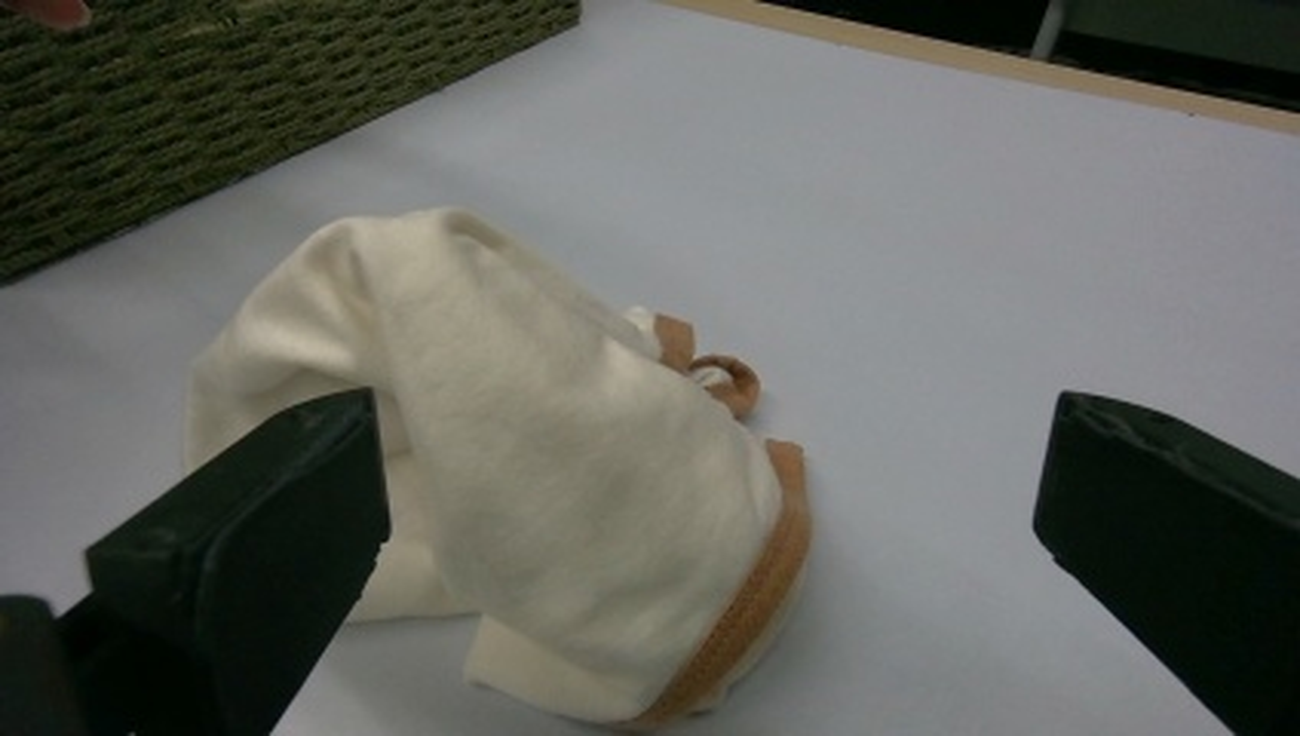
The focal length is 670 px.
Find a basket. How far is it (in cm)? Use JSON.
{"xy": [164, 99], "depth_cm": 30.8}
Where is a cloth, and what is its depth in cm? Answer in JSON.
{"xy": [602, 513], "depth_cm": 13.0}
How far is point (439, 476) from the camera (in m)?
0.120
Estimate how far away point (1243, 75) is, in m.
1.295
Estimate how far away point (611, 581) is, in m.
0.132
